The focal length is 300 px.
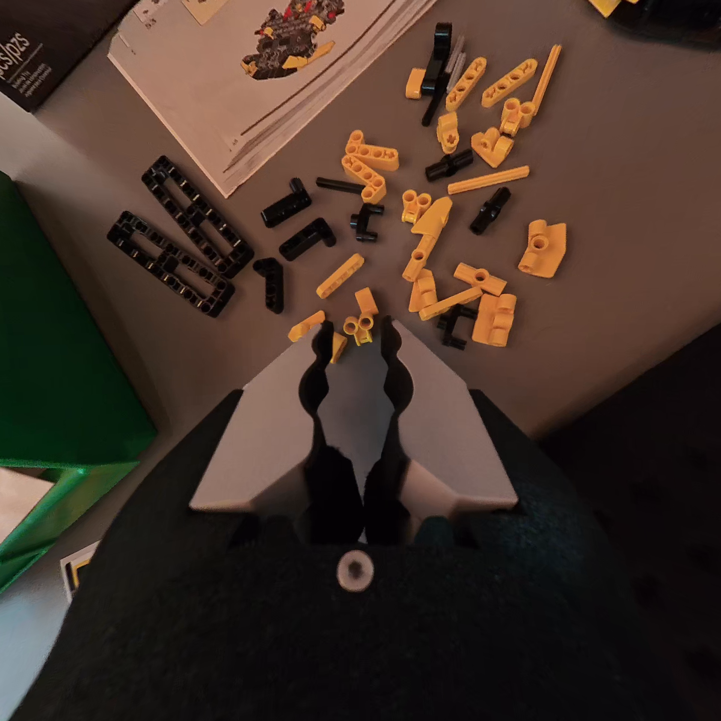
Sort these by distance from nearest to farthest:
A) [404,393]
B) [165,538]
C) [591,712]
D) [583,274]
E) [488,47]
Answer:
[591,712]
[165,538]
[404,393]
[583,274]
[488,47]

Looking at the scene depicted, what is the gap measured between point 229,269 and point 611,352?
0.660 feet

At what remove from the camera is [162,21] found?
0.234 metres

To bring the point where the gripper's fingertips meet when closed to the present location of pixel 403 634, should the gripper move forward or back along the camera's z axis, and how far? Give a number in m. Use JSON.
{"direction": "back", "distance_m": 0.110}

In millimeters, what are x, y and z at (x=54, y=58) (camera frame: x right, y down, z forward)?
(-241, -239, 239)

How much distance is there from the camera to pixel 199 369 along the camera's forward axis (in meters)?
0.181

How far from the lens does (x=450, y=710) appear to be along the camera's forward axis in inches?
1.46

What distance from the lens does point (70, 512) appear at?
0.141m

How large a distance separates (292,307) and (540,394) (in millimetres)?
135

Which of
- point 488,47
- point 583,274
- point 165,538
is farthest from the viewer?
point 488,47

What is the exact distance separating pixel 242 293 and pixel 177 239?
0.066 m

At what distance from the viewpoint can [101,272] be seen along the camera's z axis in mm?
210

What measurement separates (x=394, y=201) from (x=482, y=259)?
0.059 m

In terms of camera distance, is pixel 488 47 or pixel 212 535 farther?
pixel 488 47

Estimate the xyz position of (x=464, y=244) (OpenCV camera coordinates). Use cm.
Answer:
(5.4, -6.0, 15.8)

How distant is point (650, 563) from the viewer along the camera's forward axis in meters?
0.103

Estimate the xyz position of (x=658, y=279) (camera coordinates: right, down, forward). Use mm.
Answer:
(134, -36, 136)

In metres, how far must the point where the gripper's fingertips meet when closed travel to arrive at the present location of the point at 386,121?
0.131

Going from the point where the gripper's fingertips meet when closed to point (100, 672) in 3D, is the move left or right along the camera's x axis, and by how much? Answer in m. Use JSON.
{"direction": "left", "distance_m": 0.034}

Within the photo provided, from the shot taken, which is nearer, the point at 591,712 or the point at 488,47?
the point at 591,712

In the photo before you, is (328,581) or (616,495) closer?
(328,581)

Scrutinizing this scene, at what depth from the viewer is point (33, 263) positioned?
7.53 inches

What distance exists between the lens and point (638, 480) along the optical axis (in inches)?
4.27

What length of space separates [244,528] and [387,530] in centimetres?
10.0

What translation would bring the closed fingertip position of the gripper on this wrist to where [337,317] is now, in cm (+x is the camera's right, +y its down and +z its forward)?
(-1.3, -1.0, 1.4)

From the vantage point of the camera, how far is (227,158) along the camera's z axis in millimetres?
200

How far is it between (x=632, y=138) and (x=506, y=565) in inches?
8.00
